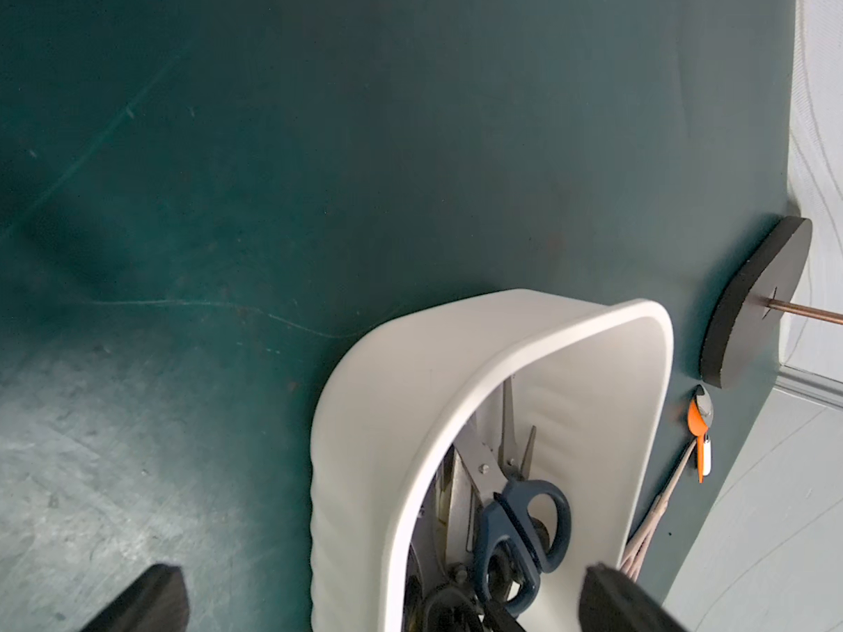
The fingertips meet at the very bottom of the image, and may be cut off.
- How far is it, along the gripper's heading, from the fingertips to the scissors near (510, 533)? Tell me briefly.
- Close to 0.097 meters.
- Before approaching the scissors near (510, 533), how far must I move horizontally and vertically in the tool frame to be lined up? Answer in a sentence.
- It's 0.059 meters to the right and 0.093 meters down.
